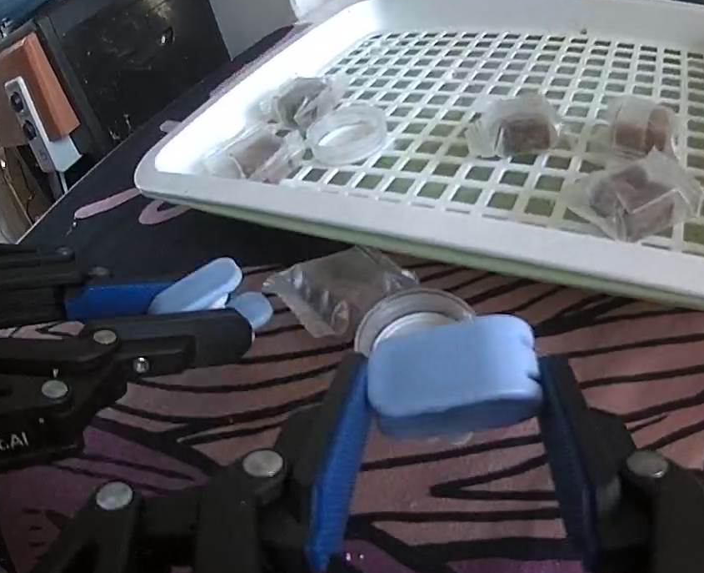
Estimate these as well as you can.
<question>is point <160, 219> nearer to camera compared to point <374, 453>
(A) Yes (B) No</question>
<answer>(B)</answer>
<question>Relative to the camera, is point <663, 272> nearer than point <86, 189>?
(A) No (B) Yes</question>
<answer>(B)</answer>
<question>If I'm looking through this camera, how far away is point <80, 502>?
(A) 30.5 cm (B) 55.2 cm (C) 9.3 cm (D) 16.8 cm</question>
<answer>(D)</answer>
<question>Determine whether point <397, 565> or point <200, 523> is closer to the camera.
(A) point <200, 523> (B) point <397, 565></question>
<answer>(A)</answer>
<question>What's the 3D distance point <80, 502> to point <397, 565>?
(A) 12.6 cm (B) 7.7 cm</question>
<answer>(A)</answer>
